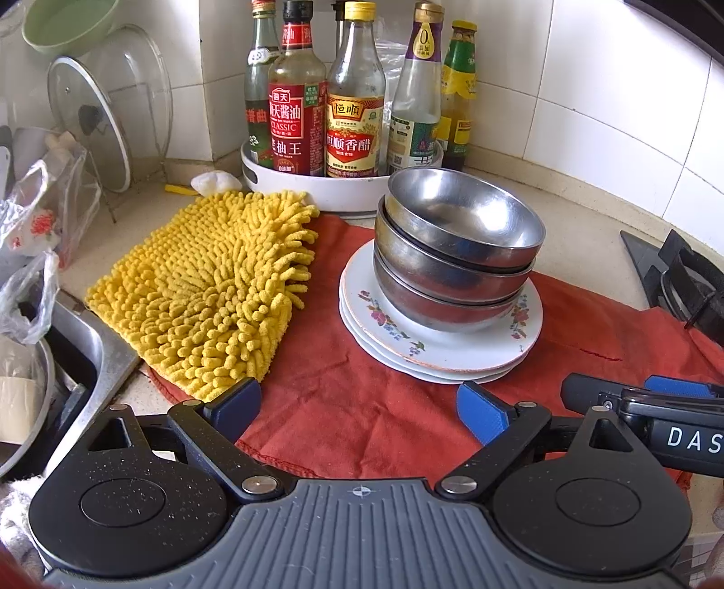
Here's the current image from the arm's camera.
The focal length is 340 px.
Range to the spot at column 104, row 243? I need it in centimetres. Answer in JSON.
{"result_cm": 37.4}
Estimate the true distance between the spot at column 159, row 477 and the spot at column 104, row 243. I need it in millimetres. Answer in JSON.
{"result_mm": 472}
